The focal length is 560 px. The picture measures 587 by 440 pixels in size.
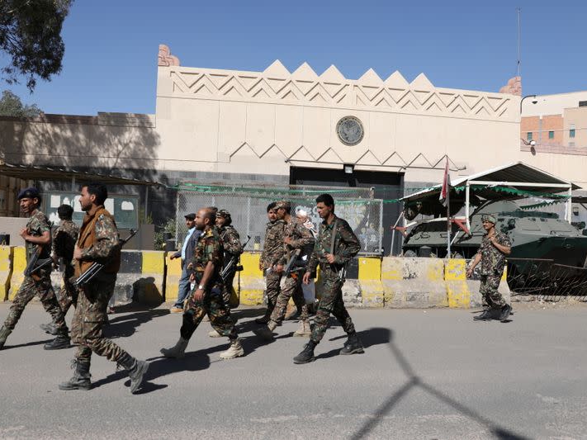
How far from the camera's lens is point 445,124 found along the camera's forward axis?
23830 millimetres

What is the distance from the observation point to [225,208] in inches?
528

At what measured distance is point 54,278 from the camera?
9.57 meters

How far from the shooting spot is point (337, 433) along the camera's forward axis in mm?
3941

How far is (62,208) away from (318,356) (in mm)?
3639

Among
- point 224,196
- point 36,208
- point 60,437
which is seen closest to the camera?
point 60,437

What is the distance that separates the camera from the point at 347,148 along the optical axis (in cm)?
2309

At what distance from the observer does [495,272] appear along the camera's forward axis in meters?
9.03

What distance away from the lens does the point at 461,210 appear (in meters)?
19.8

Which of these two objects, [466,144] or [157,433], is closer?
[157,433]

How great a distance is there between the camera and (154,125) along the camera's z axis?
21660 mm

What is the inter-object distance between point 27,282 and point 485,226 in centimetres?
682

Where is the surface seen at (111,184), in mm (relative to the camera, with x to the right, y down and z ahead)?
(-6222, -1211, 19124)

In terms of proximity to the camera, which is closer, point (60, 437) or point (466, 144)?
point (60, 437)

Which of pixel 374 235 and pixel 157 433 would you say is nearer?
pixel 157 433

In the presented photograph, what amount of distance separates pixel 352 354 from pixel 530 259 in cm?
696

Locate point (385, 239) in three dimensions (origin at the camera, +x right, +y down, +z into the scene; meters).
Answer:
(3.75, 0.81, 22.99)

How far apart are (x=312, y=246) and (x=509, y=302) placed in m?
4.97

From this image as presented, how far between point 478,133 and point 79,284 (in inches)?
874

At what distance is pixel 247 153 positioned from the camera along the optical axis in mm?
22256

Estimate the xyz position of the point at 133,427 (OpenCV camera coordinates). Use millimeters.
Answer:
(-1131, 1463, 3959)

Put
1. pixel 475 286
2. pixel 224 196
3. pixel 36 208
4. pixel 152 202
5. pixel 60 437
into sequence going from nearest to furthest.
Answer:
pixel 60 437
pixel 36 208
pixel 475 286
pixel 224 196
pixel 152 202

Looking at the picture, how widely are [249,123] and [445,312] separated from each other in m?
14.2
